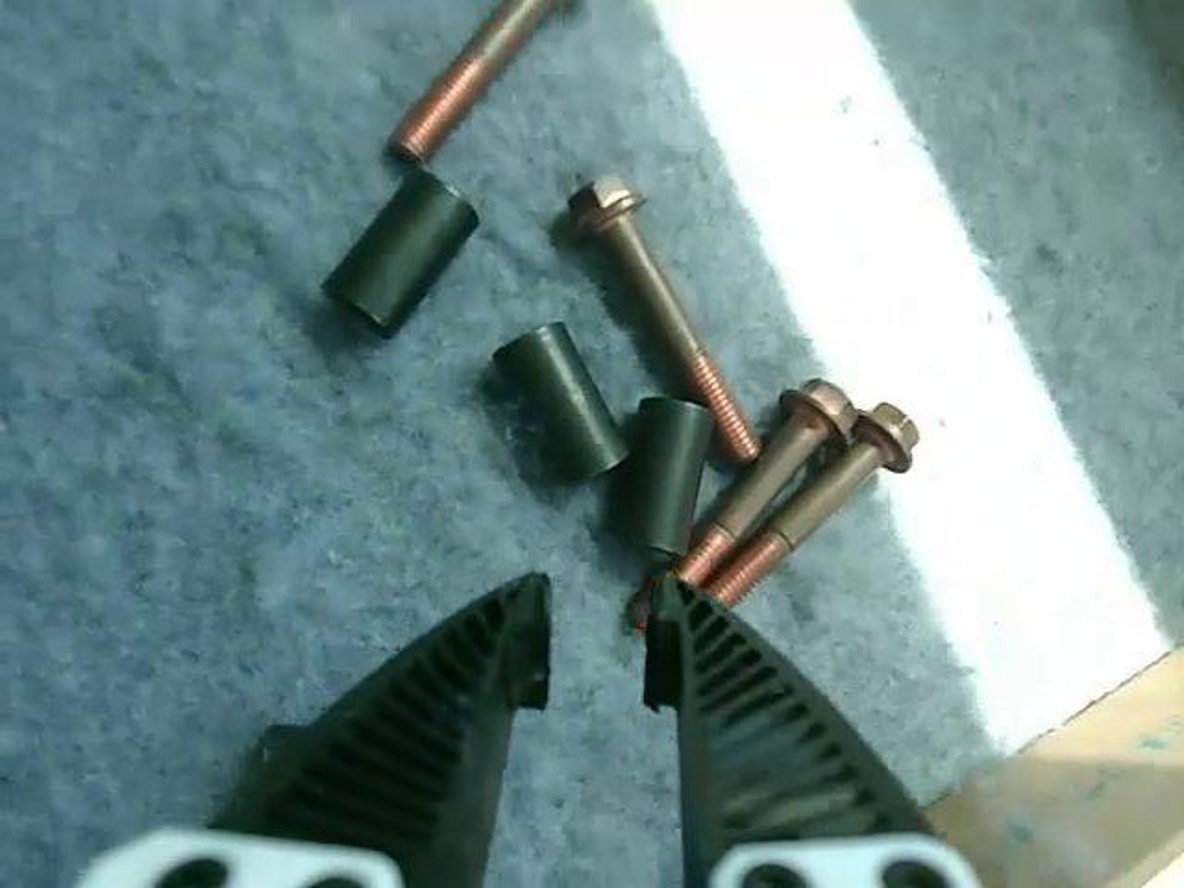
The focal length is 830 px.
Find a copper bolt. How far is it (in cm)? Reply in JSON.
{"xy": [885, 433], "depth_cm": 20.2}
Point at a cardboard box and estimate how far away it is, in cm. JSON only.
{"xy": [1079, 813], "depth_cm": 18.8}
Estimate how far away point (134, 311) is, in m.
0.17
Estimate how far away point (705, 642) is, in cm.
11.0
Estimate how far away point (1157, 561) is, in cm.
24.5
